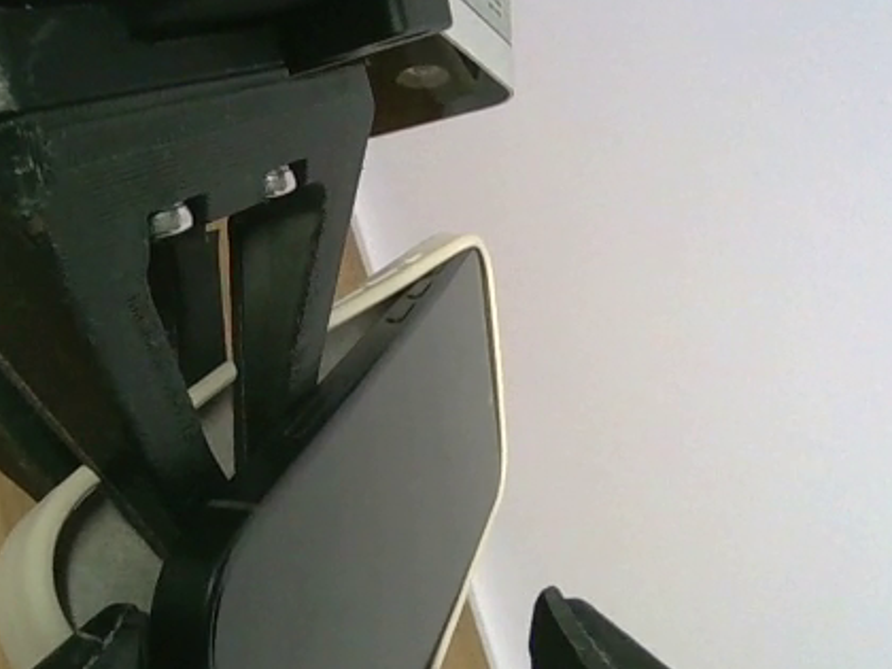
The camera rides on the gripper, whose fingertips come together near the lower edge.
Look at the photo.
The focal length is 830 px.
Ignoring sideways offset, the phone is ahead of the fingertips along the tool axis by 0.9 centimeters.
